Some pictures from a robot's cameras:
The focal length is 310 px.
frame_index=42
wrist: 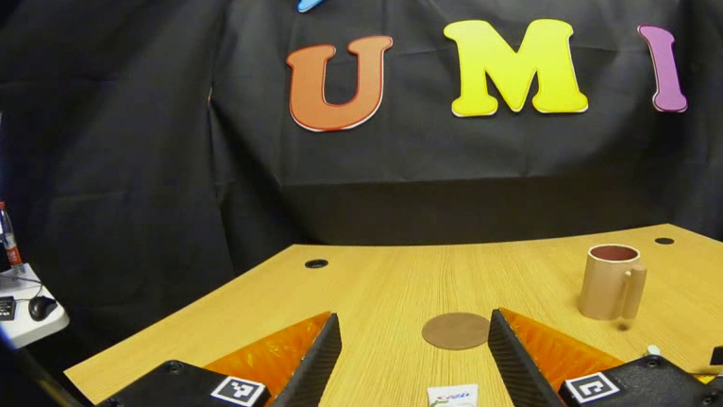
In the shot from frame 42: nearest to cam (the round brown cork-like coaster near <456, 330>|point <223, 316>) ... round brown cork-like coaster near <456, 330>
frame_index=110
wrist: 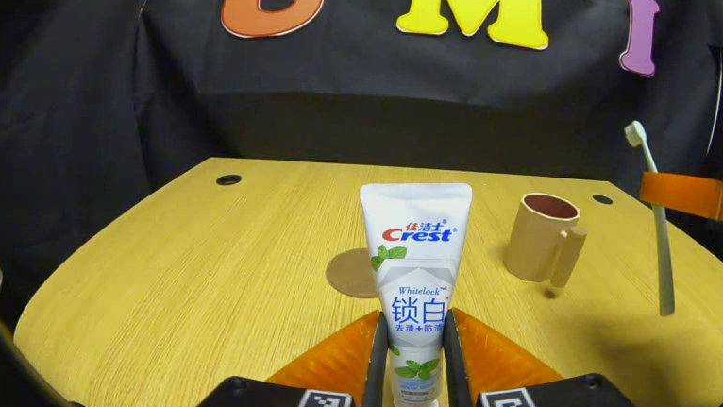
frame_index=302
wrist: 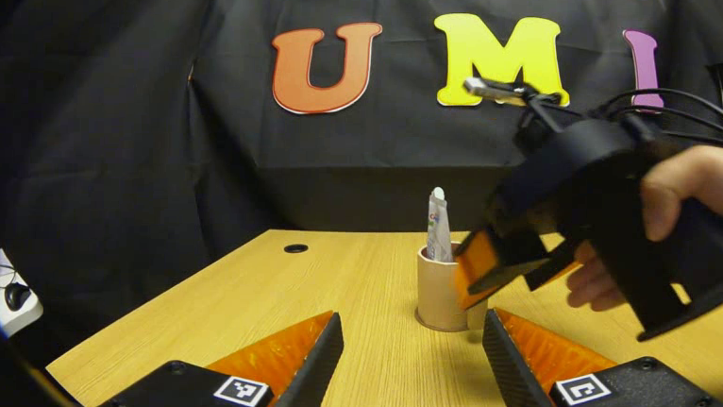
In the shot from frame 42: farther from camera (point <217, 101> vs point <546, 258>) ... point <217, 101>
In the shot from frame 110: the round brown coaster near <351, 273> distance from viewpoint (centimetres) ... 32.7
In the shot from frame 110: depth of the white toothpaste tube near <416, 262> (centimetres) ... 11.7
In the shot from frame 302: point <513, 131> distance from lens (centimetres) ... 63.5
